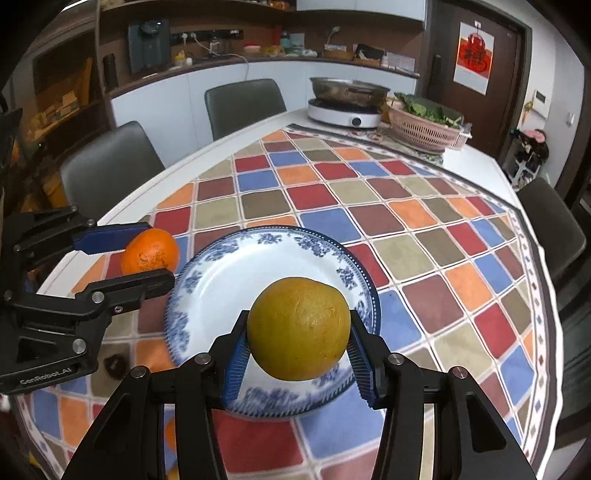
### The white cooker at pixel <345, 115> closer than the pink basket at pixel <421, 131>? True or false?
False

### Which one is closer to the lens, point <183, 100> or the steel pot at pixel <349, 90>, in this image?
The steel pot at pixel <349, 90>, it seems.

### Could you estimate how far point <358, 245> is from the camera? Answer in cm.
28.4cm from the camera.

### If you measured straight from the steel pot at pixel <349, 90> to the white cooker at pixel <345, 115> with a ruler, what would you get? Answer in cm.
Roughly 7.8cm.

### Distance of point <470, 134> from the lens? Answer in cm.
Around 57.3cm.

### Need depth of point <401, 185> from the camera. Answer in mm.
It's about 393mm away.

